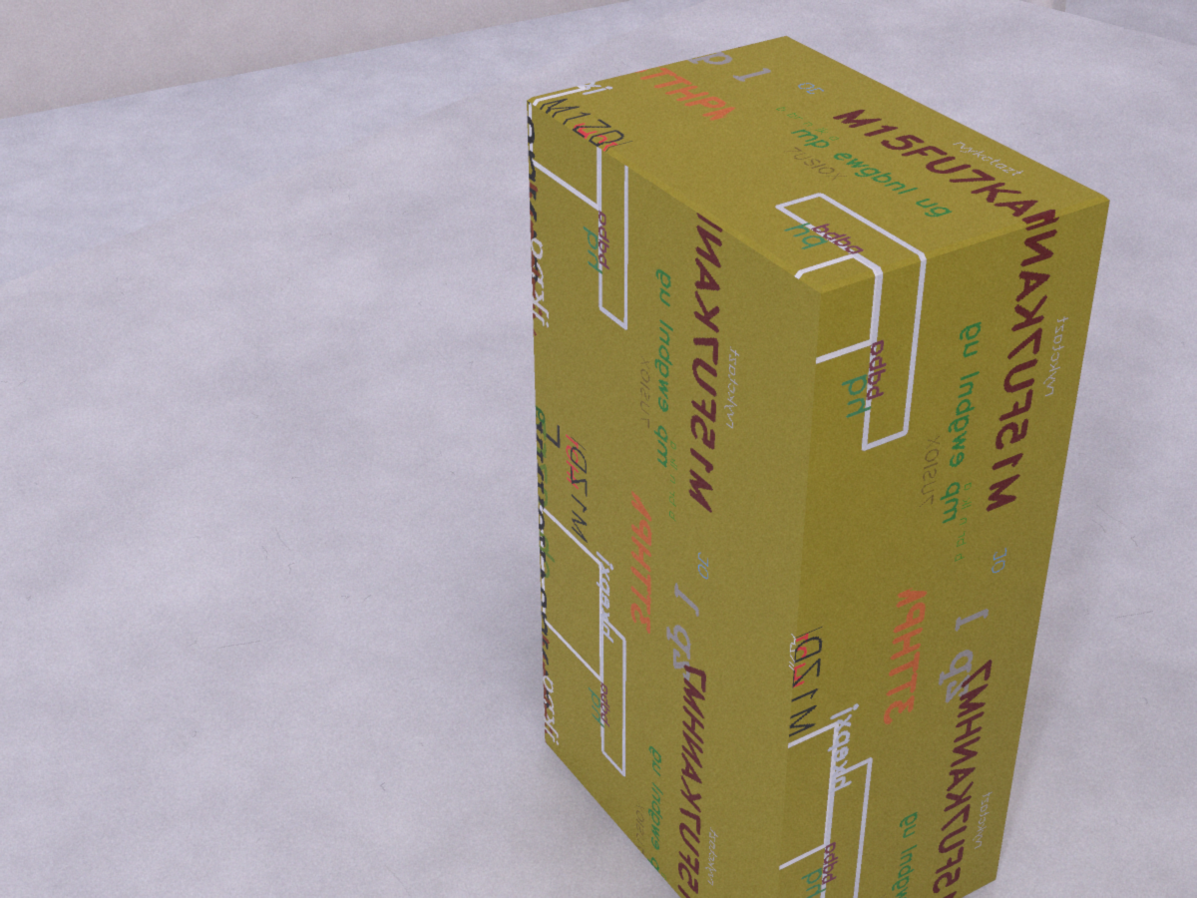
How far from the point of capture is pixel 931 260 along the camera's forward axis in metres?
0.286

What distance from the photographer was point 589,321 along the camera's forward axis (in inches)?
13.63

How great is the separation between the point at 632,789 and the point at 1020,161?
163 mm

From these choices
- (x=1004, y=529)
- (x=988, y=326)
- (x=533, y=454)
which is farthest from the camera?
(x=533, y=454)

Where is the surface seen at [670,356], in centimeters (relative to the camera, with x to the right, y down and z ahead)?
(1.3, -1.7, 32.3)

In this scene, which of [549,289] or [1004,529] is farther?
[549,289]

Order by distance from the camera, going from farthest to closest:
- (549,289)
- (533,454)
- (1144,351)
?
(1144,351) > (533,454) > (549,289)

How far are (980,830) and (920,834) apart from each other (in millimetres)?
19

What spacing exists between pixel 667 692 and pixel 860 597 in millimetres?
61

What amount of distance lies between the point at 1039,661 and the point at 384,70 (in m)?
2.103

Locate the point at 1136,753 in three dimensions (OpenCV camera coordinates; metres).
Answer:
(0.129, 0.073, 0.428)

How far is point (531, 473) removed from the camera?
52.9cm

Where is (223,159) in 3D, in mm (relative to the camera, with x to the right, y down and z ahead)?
(-461, -356, 2200)

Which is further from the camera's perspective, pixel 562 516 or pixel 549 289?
pixel 562 516

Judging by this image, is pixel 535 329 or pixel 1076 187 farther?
pixel 535 329

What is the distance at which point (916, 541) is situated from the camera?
1.049 ft

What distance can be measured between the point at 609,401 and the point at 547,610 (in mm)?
75

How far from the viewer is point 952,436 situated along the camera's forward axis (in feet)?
1.020

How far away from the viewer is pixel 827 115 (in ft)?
1.090

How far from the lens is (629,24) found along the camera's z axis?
2583mm

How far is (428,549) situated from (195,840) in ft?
0.390

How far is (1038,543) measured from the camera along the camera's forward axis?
34.1 centimetres

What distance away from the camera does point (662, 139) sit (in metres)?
0.324
